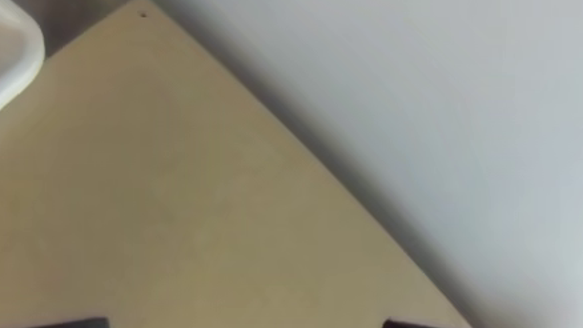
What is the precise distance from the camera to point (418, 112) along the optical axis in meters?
0.584

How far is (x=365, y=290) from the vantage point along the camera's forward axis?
51.9 cm

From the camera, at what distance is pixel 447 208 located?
2.155ft

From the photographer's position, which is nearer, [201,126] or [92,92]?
[92,92]

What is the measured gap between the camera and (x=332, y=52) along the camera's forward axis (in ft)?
1.912

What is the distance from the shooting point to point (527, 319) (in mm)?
714

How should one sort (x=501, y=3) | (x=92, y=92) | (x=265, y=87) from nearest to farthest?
(x=92, y=92), (x=501, y=3), (x=265, y=87)

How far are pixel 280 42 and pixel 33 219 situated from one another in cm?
39.6

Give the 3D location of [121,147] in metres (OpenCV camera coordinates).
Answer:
(-0.153, -0.017, 0.396)

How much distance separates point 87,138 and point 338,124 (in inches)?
14.44

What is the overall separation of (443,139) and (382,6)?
0.195m

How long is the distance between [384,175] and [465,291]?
27.2cm

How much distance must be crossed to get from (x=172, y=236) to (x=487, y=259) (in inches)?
20.42

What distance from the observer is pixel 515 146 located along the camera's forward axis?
1.813 feet

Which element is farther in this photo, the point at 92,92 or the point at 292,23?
the point at 292,23

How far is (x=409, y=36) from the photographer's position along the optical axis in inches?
20.73

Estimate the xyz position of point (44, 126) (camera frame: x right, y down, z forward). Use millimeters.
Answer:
(-211, -37, 355)

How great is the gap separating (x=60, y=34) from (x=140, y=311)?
61.8 cm

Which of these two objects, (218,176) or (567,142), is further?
(567,142)

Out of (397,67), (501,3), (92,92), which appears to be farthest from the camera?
(397,67)

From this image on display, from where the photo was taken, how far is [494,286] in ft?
2.316

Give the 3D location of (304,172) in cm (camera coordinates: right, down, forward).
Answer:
(1.5, 1.0, 53.1)

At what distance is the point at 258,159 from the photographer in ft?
1.626
